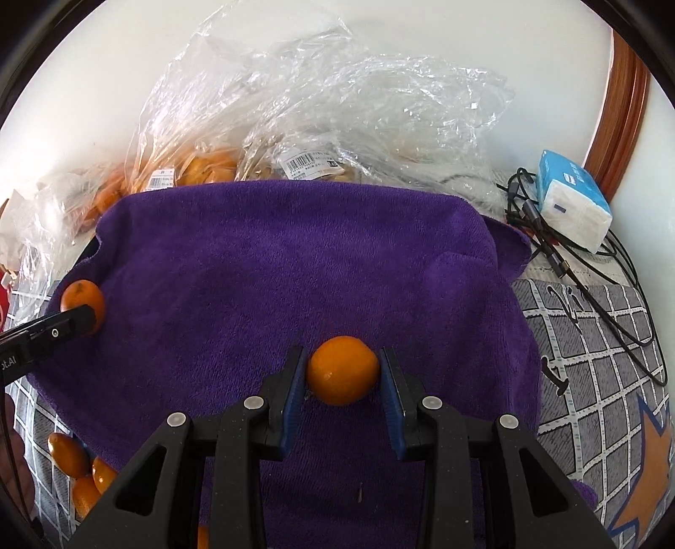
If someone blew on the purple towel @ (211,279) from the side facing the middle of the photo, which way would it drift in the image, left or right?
left
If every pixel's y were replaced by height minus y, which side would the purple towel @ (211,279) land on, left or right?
left
